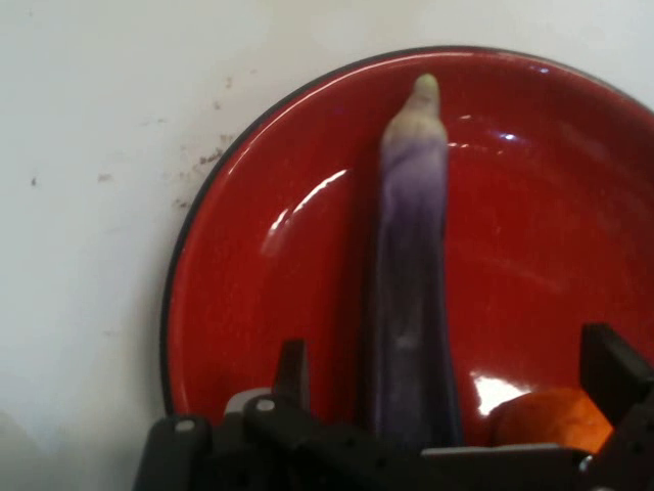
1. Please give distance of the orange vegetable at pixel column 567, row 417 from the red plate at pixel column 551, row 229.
roughly 10.1 centimeters
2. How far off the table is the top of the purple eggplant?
It reaches 4.2 centimeters.
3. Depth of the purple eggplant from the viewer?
21.8 centimeters or so.
